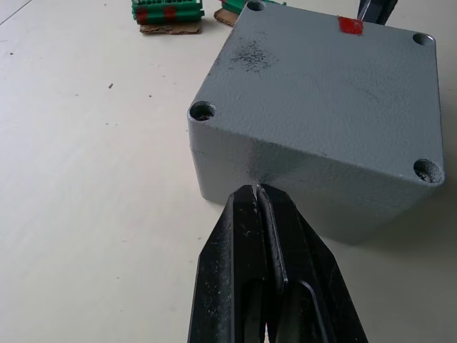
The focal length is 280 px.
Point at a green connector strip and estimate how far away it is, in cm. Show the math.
Position in the image: (151, 11)
Opposite edges: (132, 12), (203, 12)
Apparent span = 203 - 132 = 71 px
Physical span ~ 4.9 cm
Distance from the camera = focal length * physical span / apparent span = 280 * 4.9 / 71 = 19.3 cm
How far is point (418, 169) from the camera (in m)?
0.081
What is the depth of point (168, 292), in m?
0.117
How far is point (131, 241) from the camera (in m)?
0.128
